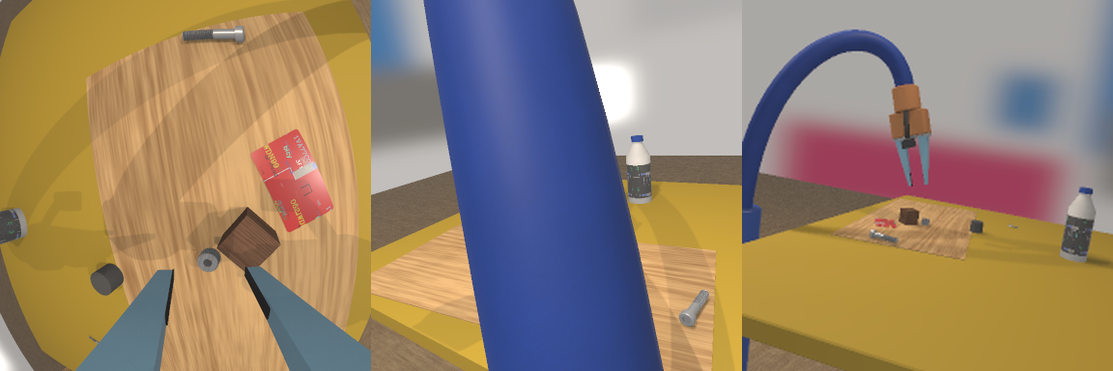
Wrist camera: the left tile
Okay, the cube near (x=249, y=241) versus the cylinder near (x=107, y=279): which one's closer to the camera?
Answer: the cube
What's the distance between the card near (x=293, y=180) and the gear near (x=207, y=263)? Report lengths in centimetres. Roughly is fine.
Answer: about 12 centimeters
Quick one: depth of the card near (x=293, y=180)? Report lengths in centimetres. Roughly is fine.
Answer: about 18 centimeters
